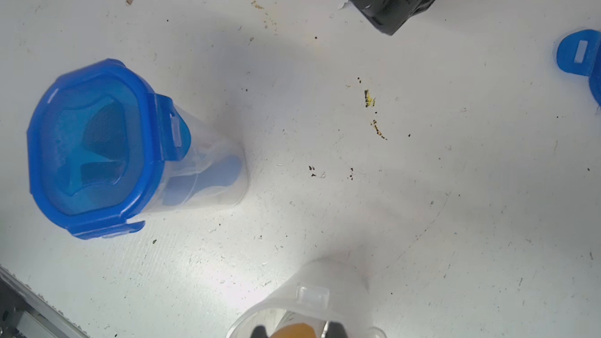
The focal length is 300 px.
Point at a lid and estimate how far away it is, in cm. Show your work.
Location: (107, 131)
Edge pixels: (56, 223), (141, 78)
Span in pixels = √((141 − 56)² + (223 − 78)²) = 168 px
Actual span ≈ 8.2 cm
Depth = focal length × actual span ÷ span in pixels = 300 × 8.2 ÷ 168 = 14.6 cm
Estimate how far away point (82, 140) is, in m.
0.16
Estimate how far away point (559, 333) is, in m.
0.22
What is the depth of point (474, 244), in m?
0.24
